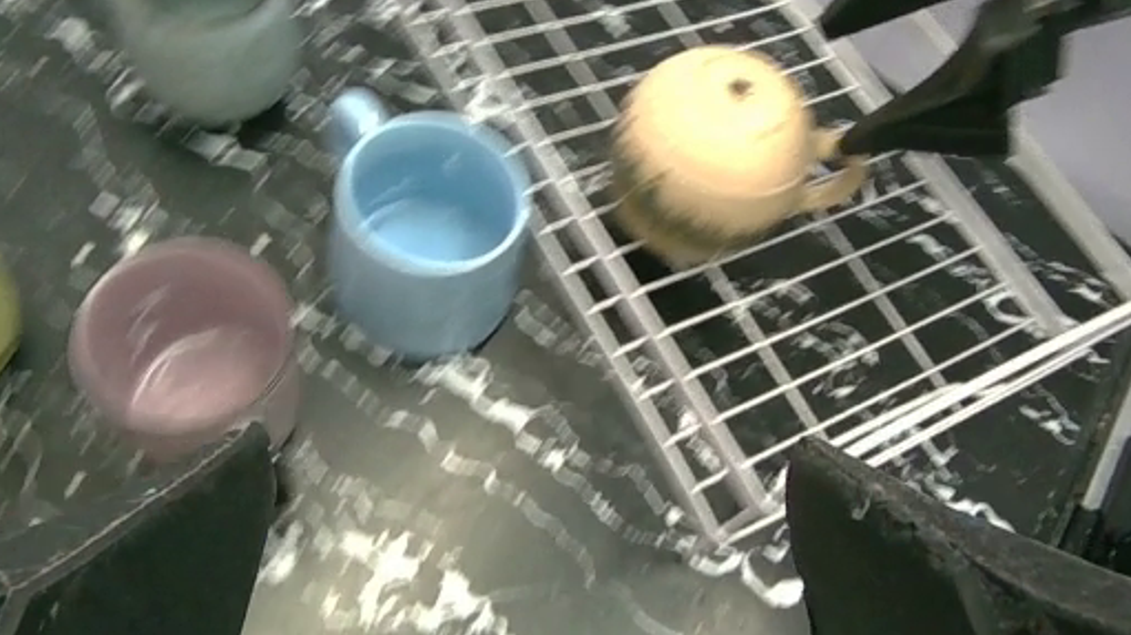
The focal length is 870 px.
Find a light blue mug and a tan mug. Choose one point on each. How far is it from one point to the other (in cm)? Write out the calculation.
Light blue mug: pixel (430, 224), depth ≈ 49.4 cm
Tan mug: pixel (720, 144), depth ≈ 40.5 cm
Gap across the image ≈ 14.8 cm
Depth gap = 49.4 − 40.5 = 8.9 cm
Straight-line distance = √(gap across the image² + depth gap²) = √(14.8² + 8.9²) = 17.3 cm
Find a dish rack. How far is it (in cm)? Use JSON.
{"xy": [888, 317], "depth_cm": 54.2}
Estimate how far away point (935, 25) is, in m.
0.607
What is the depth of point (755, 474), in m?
0.478
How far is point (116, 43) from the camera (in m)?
0.519
